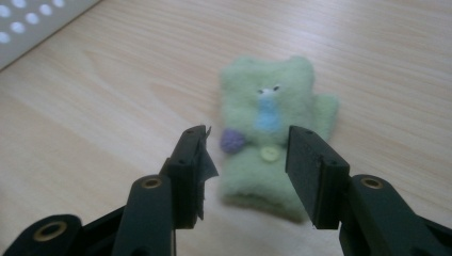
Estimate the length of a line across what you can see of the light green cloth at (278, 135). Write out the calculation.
True span ≈ 10.2 cm
Edges: (278, 214), (279, 62)
Span in the image = √((279 - 278)² + (214 - 62)²) = 152 px
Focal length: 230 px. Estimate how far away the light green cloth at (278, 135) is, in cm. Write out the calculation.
Distance = focal length × true span / span in the image = 230 × 10.2 / 152 = 15.4 cm
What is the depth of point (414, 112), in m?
0.171
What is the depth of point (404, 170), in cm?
14.9
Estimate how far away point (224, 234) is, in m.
0.132
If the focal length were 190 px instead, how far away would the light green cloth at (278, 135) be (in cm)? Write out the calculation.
Distance = focal length × true span / span in the image = 190 × 10.2 / 152 = 12.7 cm
